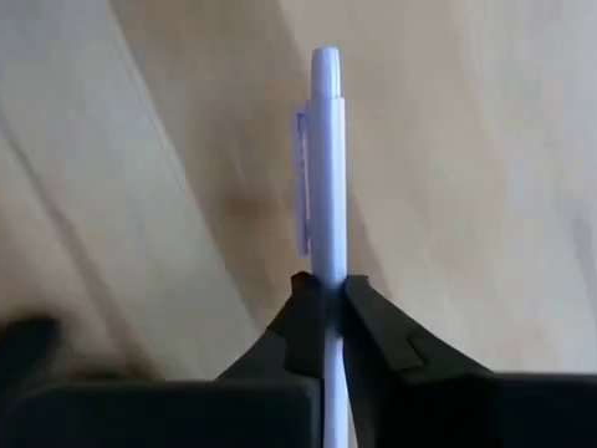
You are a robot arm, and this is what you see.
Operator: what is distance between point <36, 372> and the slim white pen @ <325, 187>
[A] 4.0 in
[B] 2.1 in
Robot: [A] 4.0 in
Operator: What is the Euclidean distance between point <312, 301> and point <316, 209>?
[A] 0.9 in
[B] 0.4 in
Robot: [A] 0.9 in
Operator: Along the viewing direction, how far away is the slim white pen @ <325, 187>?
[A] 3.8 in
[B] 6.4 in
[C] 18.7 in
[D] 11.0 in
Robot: [A] 3.8 in
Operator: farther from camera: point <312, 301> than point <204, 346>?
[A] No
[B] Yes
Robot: [A] No
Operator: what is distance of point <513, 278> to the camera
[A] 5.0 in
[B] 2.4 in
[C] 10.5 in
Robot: [A] 5.0 in
